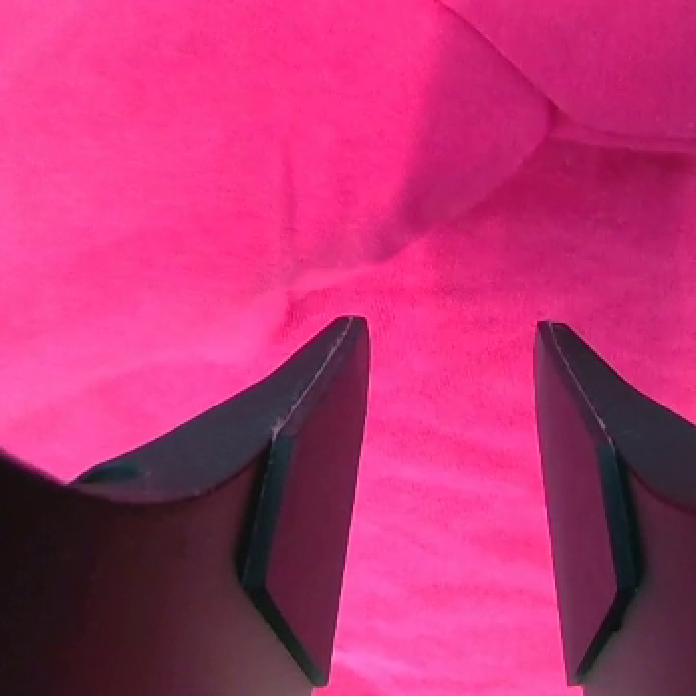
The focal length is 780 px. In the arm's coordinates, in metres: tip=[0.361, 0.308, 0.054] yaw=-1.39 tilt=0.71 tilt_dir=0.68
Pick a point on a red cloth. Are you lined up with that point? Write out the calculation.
Red cloth: at (689, 68)
Where the gripper would land if it went straight down: (502, 291)
Error right in the image ≈ 0.038 m
Error up in the image ≈ 0.051 m
Image right, in the arm's axes = (cos(yaw), sin(yaw)) = (cos(-1.39), sin(-1.39)) = (0.180, -0.984)
Image up, in the arm's axes = (-sin(yaw), cos(yaw)) = (0.984, 0.180)
Move = error right * image right + error up * image up = 0.038 * (0.180, -0.984) + 0.051 * (0.984, 0.180) = (0.057, -0.028) m
Goal = tip + move = (0.361, 0.308) + (0.057, -0.028) = (0.418, 0.280) m
Distance to move = sqrt(0.057^2 + (-0.028)^2) = 0.064 m
Lined up (within 0.02 m)? 0.064 >= 0.02, so no
